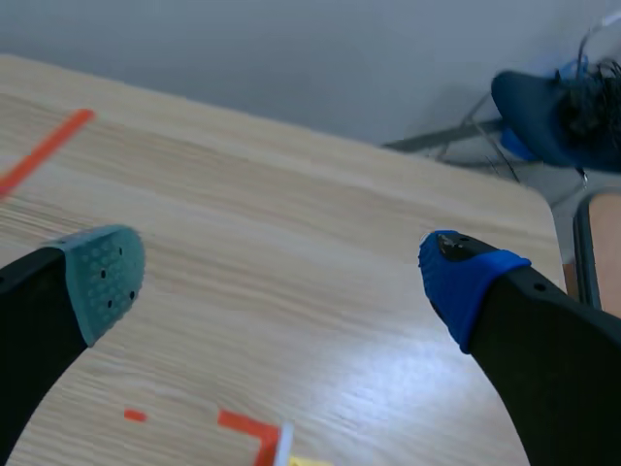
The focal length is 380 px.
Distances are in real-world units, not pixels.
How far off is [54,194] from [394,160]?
1.148 ft

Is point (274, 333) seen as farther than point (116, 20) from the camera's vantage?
No

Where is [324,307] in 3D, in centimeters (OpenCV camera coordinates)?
(0.7, 6.4, 31.9)

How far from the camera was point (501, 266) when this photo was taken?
0.09m

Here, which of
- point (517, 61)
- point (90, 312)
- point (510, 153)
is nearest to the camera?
point (90, 312)

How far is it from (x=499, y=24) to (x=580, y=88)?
1.011 feet

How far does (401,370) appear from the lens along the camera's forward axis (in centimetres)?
29.4

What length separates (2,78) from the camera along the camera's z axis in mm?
446

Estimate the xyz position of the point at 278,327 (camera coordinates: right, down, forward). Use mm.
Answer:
(-30, 77, 303)

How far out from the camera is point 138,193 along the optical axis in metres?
0.37

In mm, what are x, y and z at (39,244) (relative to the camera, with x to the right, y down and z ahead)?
(-238, 11, 322)

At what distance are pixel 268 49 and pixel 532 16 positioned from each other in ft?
2.70

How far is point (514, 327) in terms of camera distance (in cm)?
8.2

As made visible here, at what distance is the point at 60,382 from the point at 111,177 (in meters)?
0.20

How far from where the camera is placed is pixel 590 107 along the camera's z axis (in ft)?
3.42

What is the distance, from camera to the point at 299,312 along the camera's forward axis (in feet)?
1.03

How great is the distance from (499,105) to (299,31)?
645 millimetres

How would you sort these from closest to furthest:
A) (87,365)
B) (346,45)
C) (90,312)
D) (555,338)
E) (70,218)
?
(555,338), (90,312), (87,365), (70,218), (346,45)

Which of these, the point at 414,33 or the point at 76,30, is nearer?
the point at 76,30

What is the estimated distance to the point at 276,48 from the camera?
97.6cm

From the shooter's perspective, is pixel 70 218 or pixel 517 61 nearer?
pixel 70 218

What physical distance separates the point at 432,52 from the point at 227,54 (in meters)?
0.63

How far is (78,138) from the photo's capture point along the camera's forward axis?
0.40 m
